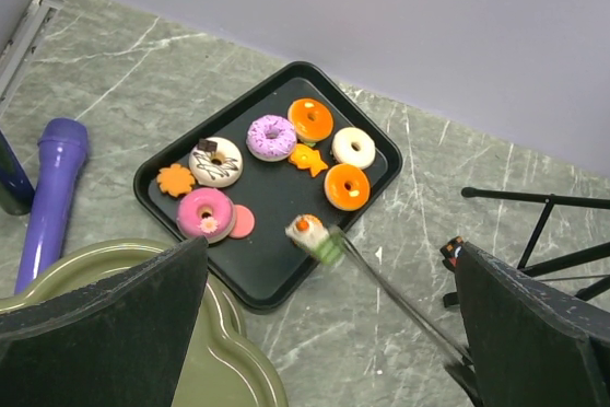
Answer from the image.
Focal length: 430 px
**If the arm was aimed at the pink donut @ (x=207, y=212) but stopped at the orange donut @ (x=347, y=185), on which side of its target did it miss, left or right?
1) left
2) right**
2)

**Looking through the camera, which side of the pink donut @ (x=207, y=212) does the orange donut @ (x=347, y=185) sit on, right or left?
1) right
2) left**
1)

